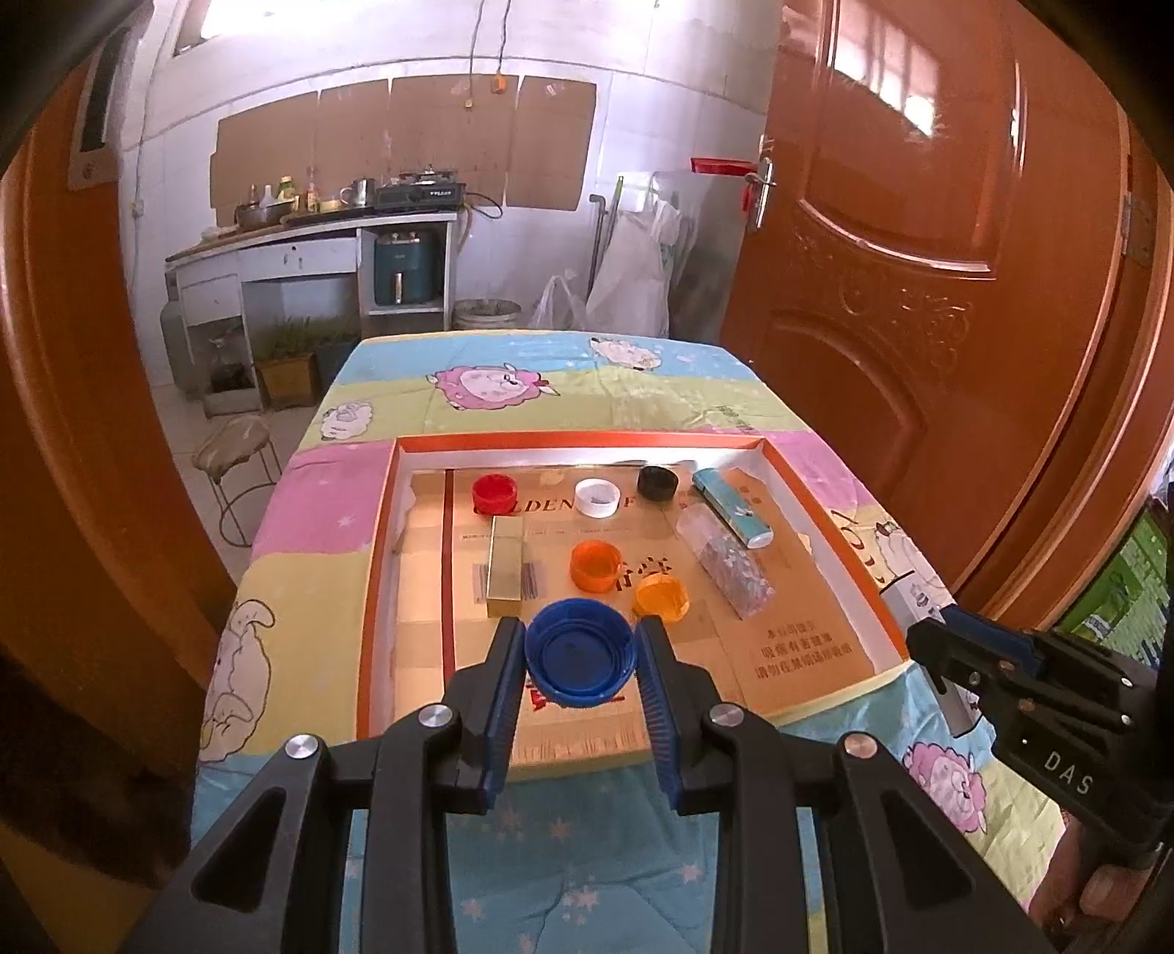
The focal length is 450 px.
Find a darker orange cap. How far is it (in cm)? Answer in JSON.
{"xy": [595, 566], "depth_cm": 26.2}
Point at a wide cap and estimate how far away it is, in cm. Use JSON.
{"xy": [580, 650], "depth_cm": 11.9}
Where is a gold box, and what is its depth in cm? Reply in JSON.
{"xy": [507, 577], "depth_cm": 23.2}
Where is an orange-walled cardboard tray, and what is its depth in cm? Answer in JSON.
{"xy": [381, 561], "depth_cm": 22.9}
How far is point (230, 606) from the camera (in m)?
0.213
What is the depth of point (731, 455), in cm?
36.5
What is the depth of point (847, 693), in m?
0.196
